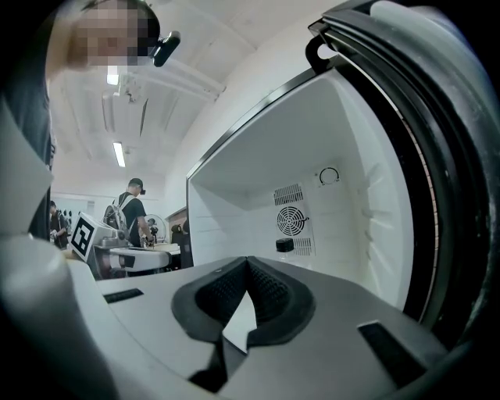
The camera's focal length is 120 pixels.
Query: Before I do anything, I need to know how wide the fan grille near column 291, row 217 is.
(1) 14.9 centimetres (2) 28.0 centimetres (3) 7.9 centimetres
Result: 3
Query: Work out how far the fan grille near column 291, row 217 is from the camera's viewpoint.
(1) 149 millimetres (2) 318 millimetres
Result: 2
